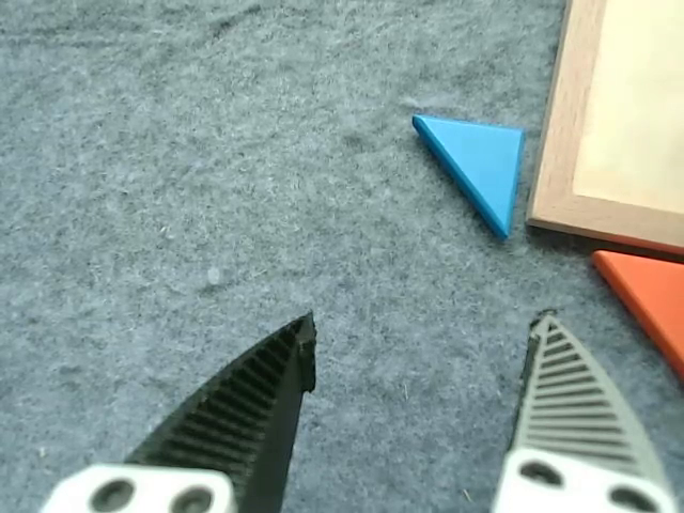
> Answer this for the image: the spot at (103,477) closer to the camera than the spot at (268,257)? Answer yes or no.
Yes.
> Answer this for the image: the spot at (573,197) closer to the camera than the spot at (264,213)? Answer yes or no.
Yes.
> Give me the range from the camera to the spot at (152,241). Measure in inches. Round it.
About 7 in.
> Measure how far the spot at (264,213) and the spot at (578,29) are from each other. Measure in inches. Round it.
About 4 in.
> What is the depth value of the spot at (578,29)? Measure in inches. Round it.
About 6 in.
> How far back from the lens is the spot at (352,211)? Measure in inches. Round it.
About 6 in.
